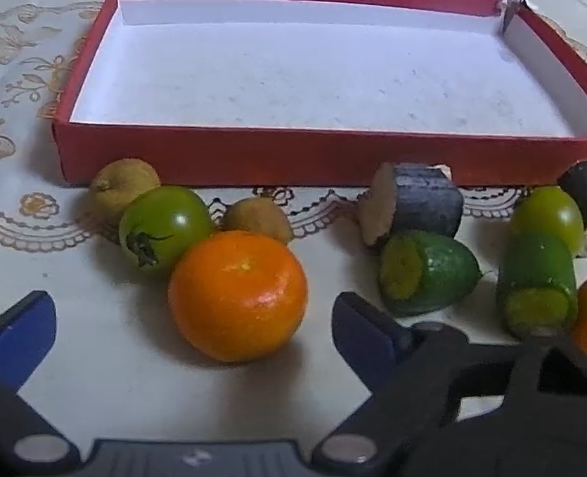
Operator: I'd like the distance from the camera to the point at <454, 10>.
Robot: 15.0 inches.
Operator: At what distance from the camera does the point at <59, 362> appear?
Robot: 6.5 inches.
Operator: Pick the nearer of the point at <558, 29> and the point at <126, 237>.
Robot: The point at <126, 237>.
Operator: How far off is the point at <126, 237> from the point at <523, 237>?
Robot: 6.2 inches.
Operator: Who is nearer to the camera, the point at <114, 394> or the point at <216, 38>?
Robot: The point at <114, 394>.
